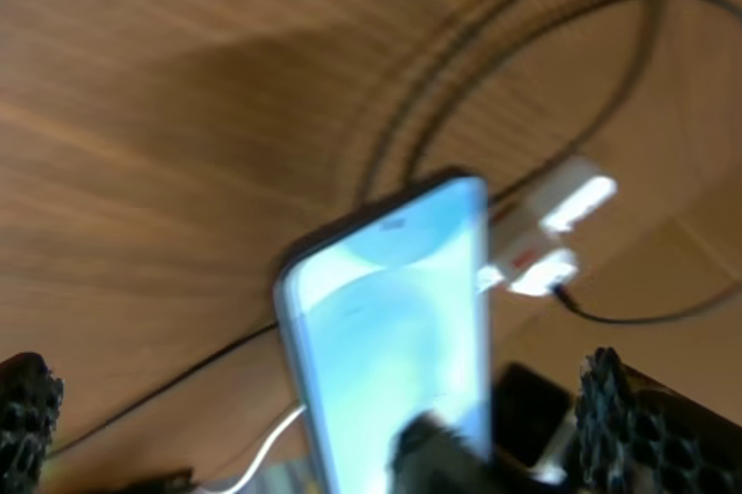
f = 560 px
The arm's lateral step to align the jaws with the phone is 17 millimeters right.
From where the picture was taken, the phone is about 164 millimeters away.
